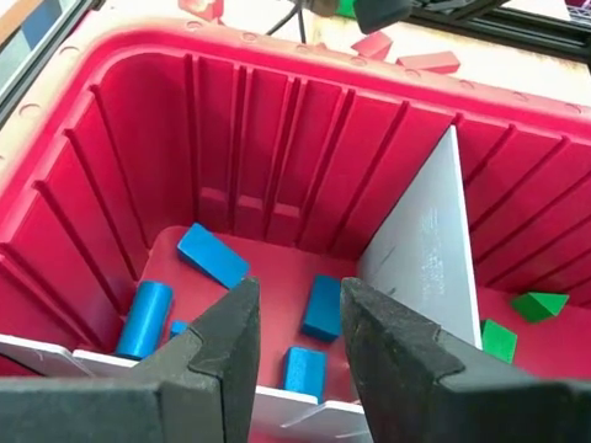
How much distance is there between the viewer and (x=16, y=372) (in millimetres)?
172

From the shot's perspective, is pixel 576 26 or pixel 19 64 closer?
pixel 19 64

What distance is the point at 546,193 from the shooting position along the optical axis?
0.28m

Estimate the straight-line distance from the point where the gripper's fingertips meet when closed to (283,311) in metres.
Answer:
0.25

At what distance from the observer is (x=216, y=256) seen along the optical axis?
353mm

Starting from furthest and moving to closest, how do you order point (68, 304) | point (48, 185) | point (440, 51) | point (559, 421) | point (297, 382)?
point (440, 51), point (297, 382), point (68, 304), point (48, 185), point (559, 421)

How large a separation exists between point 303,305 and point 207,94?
0.656 ft

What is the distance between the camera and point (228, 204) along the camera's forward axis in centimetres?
34.0

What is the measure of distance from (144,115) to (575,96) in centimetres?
62.0

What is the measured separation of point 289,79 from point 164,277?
0.687 ft

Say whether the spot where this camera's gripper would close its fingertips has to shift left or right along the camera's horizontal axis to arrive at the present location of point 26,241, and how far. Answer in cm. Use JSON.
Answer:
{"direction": "left", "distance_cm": 12.0}

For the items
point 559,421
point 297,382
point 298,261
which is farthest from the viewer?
point 298,261

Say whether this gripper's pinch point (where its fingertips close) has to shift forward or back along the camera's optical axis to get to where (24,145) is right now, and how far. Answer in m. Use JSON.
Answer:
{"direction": "forward", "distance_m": 0.057}

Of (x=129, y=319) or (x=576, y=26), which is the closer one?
(x=129, y=319)

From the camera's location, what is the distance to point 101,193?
22.6 centimetres

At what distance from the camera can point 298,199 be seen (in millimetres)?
323

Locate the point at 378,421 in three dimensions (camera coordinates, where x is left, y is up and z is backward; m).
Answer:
(-0.017, -0.040, -0.081)

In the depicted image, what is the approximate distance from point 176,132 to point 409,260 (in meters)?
0.18

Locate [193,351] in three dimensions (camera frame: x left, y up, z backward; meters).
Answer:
(0.017, -0.021, -0.064)

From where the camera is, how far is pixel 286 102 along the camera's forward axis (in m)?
0.24

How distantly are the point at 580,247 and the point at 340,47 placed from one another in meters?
0.40

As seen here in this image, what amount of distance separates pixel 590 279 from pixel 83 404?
0.42m

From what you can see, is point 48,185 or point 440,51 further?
point 440,51

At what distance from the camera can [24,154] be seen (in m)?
0.17

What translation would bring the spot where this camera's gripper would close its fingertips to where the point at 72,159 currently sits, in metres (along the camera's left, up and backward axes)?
(0.113, 0.051, -0.081)

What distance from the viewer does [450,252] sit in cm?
20.8

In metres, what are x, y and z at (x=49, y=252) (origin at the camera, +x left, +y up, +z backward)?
(0.122, -0.016, -0.187)
